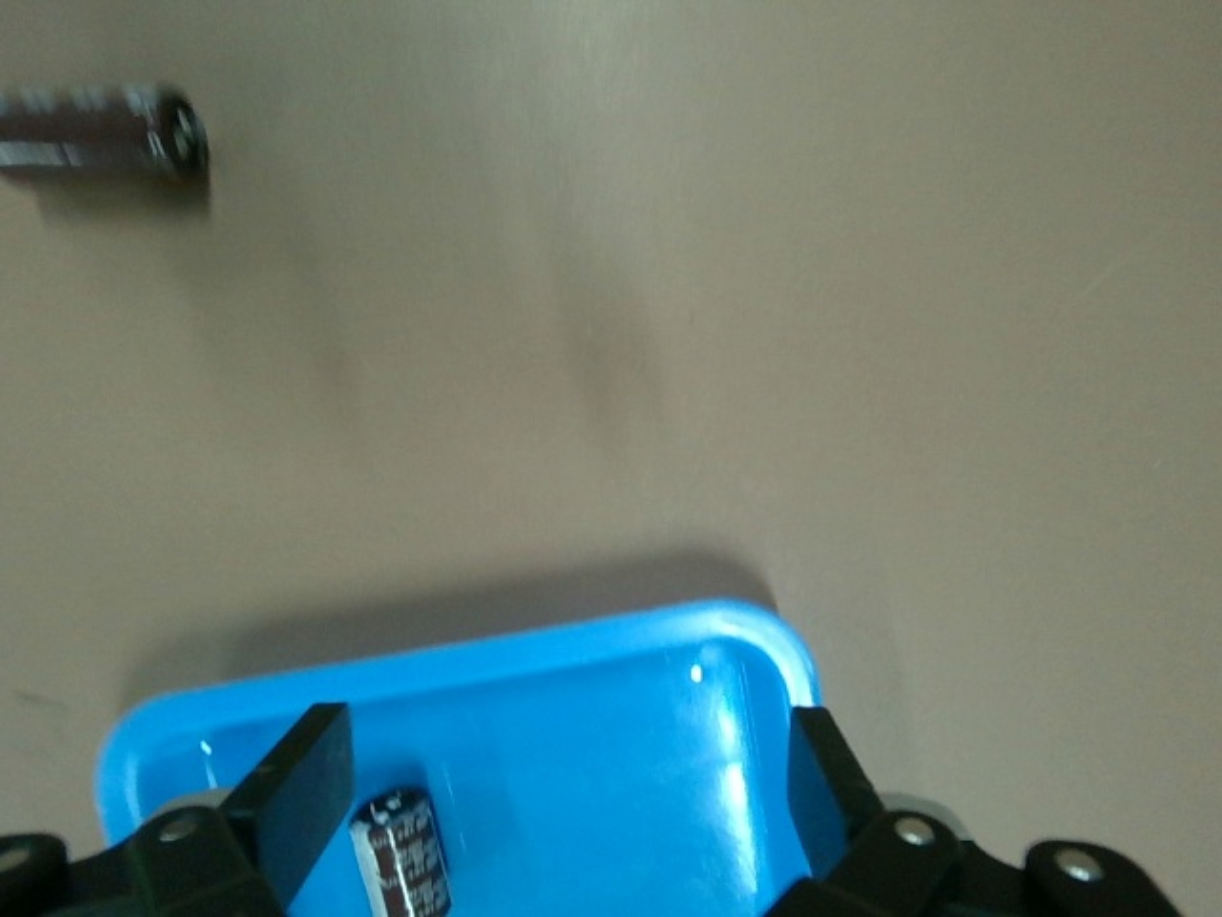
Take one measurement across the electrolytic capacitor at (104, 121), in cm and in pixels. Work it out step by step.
Real size ≈ 2.8 cm
Edges: (104, 86), (104, 176)
Size in the image = 176 - 86 = 90 px
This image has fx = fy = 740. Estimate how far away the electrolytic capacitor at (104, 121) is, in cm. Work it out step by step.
Depth = focal length × real size / size in the image = 740 × 2.8 / 90 = 23.0 cm
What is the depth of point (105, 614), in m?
0.286
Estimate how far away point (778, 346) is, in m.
0.284
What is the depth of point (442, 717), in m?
0.293
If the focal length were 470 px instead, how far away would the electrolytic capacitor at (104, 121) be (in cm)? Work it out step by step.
Depth = focal length × real size / size in the image = 470 × 2.8 / 90 = 14.6 cm
